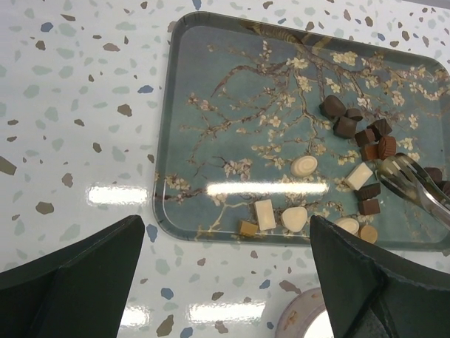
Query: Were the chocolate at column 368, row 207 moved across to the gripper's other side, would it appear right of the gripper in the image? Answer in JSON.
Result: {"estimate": "no"}
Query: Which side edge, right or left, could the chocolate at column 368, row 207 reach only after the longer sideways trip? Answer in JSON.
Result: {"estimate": "left"}
